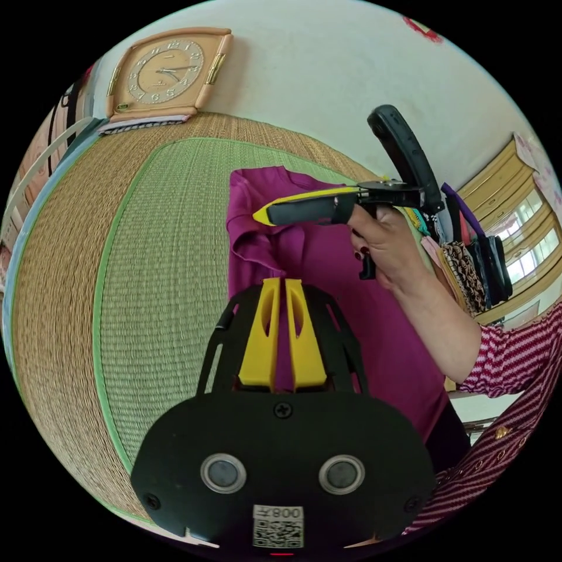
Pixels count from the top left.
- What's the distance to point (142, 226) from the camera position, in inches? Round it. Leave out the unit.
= 8
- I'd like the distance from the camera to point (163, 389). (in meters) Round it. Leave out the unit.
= 0.14
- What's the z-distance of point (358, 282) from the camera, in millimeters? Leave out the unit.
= 346
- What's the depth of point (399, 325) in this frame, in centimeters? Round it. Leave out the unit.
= 36
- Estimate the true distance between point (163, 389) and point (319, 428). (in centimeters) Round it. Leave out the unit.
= 20
